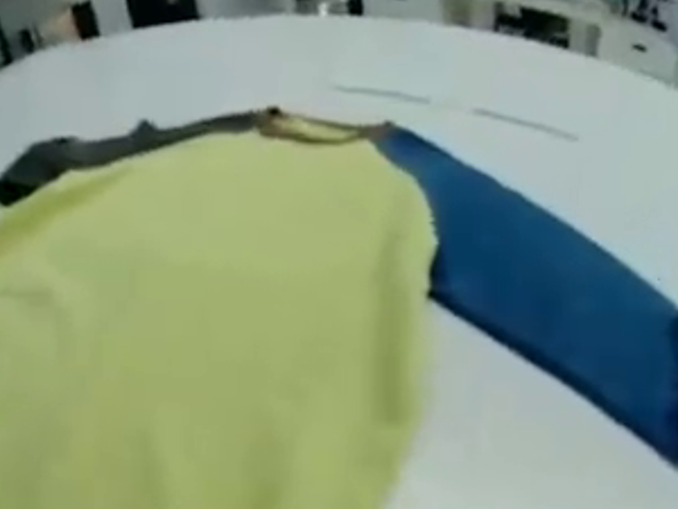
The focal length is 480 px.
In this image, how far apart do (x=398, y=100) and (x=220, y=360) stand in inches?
15.71

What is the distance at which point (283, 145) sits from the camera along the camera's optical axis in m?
0.40

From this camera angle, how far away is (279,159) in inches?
14.91

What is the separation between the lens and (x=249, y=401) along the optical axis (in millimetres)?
199

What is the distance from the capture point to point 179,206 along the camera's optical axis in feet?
1.09

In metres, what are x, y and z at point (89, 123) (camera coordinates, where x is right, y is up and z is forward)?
(-0.312, 0.187, 0.546)

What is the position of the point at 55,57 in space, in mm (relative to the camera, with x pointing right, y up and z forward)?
(-801, 650, 1171)

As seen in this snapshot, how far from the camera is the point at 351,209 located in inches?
12.31

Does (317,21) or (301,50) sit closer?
(301,50)

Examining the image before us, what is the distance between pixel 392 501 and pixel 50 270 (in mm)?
270

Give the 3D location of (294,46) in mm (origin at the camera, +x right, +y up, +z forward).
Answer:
(-59, 365, 770)

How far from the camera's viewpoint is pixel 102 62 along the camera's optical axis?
91.3cm

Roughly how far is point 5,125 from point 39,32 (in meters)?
5.06

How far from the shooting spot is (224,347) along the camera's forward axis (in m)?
0.23

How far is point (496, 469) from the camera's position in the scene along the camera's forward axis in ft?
0.56

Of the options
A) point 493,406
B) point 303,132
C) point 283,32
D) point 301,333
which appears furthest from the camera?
point 283,32

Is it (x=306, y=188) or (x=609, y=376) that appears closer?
(x=609, y=376)

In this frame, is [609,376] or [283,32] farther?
[283,32]

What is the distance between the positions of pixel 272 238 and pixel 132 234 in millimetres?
103

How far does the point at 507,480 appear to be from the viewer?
0.17m

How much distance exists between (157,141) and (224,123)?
7.0 centimetres

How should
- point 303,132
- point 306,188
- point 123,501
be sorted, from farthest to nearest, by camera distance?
point 303,132 > point 306,188 > point 123,501

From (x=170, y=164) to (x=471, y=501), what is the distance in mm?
351
